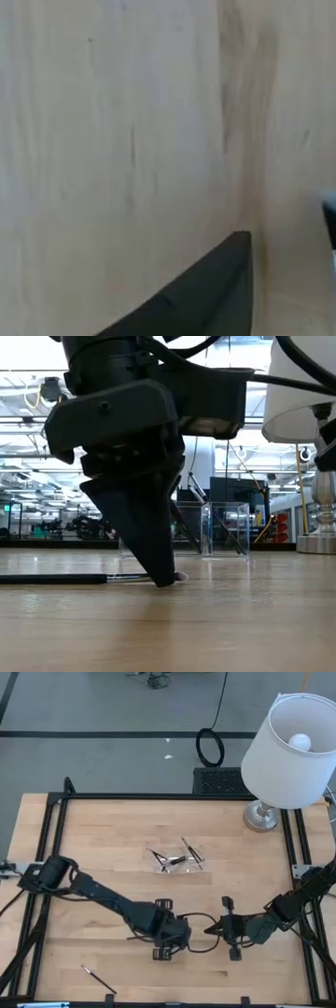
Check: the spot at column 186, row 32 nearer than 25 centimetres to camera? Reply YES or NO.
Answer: YES.
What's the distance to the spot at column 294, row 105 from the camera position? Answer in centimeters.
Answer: I'd say 10.0 centimetres.
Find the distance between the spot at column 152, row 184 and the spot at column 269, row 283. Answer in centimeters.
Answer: About 3.5 centimetres.
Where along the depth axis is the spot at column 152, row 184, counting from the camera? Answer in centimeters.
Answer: Estimated at 11.2 centimetres.
